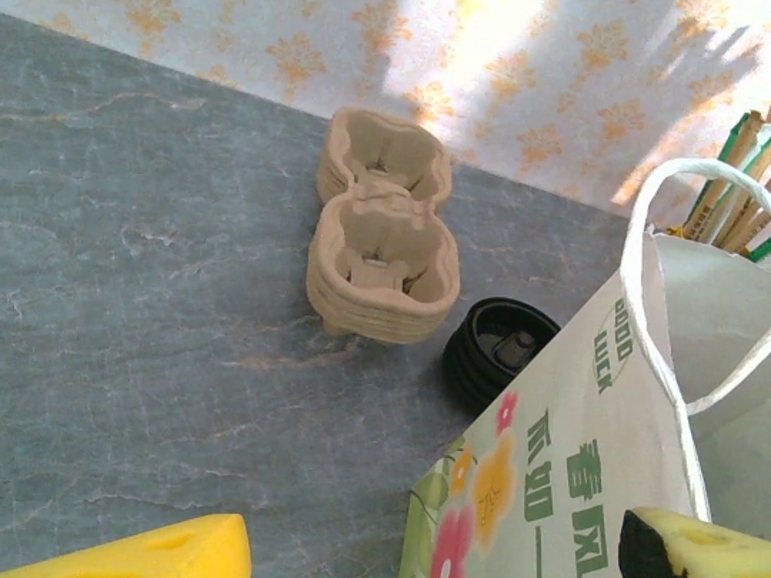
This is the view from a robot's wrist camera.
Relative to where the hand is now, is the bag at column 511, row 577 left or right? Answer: Right
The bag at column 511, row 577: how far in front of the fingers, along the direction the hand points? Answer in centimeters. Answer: 8.0cm
